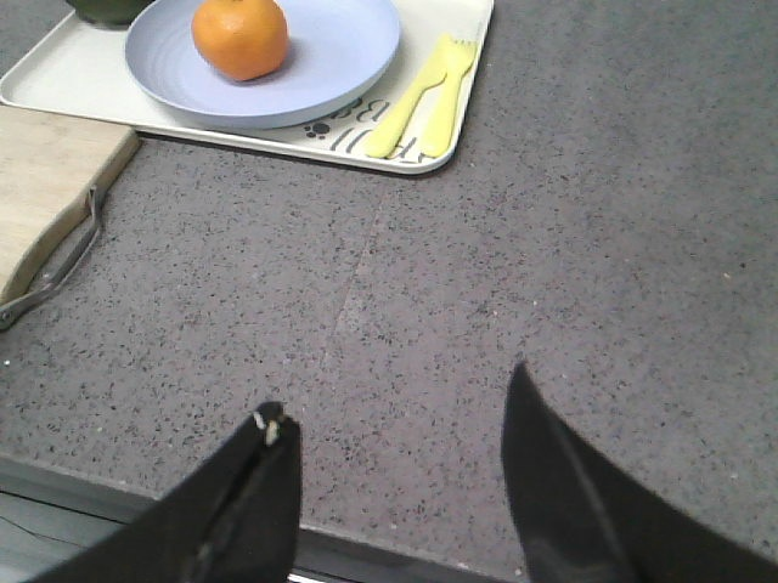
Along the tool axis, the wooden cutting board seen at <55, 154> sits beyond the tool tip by 33cm.
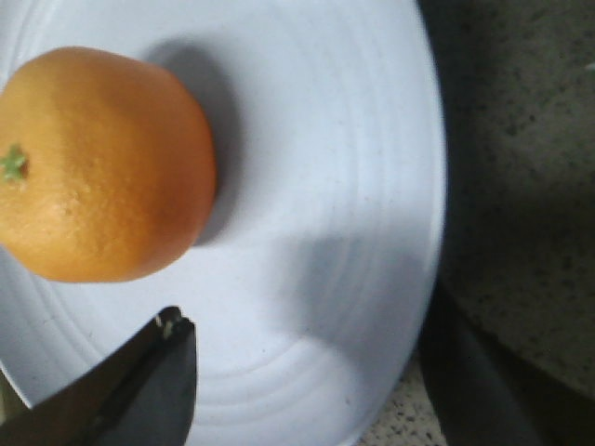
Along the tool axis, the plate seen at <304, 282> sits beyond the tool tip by 4cm.
